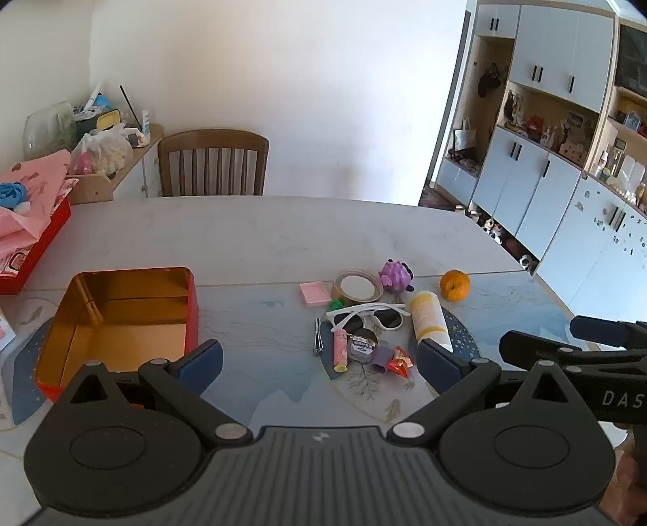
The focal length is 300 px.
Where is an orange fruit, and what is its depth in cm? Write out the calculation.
Pixel: (455, 285)
Edge pixels: (454, 269), (454, 302)
Apparent span = 302 - 269 = 33 px
True span ≈ 5.4 cm
Distance from the camera = focal length * true span / apparent span = 300 * 5.4 / 33 = 49.1 cm
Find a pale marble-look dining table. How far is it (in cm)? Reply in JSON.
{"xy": [251, 231], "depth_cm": 56.1}
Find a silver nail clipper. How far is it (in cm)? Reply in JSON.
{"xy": [318, 342], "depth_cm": 37.8}
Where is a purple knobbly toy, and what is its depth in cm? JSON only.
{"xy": [395, 275], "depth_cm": 45.4}
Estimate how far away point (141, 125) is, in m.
0.879
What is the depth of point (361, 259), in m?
0.543
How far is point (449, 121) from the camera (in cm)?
264.9
